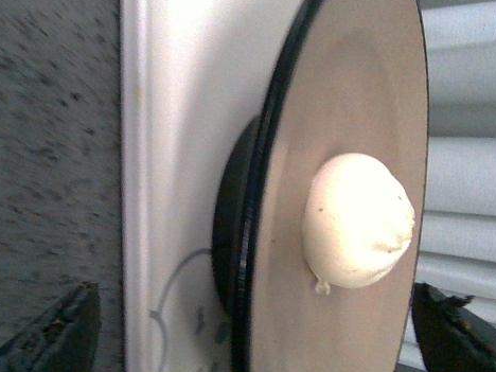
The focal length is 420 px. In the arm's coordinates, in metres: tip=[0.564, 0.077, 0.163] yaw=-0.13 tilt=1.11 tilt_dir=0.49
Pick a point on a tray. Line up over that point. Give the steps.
Tray: at (182, 69)
Going straight down, the gripper lands at: (139, 281)
Offset right in the image ≈ 0.013 m
Offset up in the image ≈ 0.062 m
Image right, in the arm's axes = (cos(yaw), sin(yaw)) = (cos(-0.13), sin(-0.13)) = (0.992, -0.130)
Image up, in the arm's axes = (-sin(yaw), cos(yaw)) = (0.130, 0.992)
Move = offset right × image right + offset up × image up = 0.013 × (0.992, -0.130) + 0.062 × (0.130, 0.992) = (0.021, 0.060) m
Target = tip + move = (0.564, 0.077) + (0.021, 0.060) = (0.585, 0.137) m
Length of the move = √(0.021² + 0.060²) = 0.064 m
Lined up before moving (within 0.02 m)? 0.064 ≥ 0.02, so no
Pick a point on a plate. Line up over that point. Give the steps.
Plate: at (340, 90)
Going straight down, the gripper lands at: (139, 281)
Offset right in the image ≈ 0.084 m
Offset up in the image ≈ 0.069 m
Image right, in the arm's axes = (cos(yaw), sin(yaw)) = (cos(-0.13), sin(-0.13)) = (0.992, -0.130)
Image up, in the arm's axes = (-sin(yaw), cos(yaw)) = (0.130, 0.992)
Move = offset right × image right + offset up × image up = 0.084 × (0.992, -0.130) + 0.069 × (0.130, 0.992) = (0.092, 0.058) m
Target = tip + move = (0.564, 0.077) + (0.092, 0.058) = (0.656, 0.135) m
Length of the move = √(0.092² + 0.058²) = 0.109 m
Lined up before moving (within 0.02 m)? 0.109 ≥ 0.02, so no
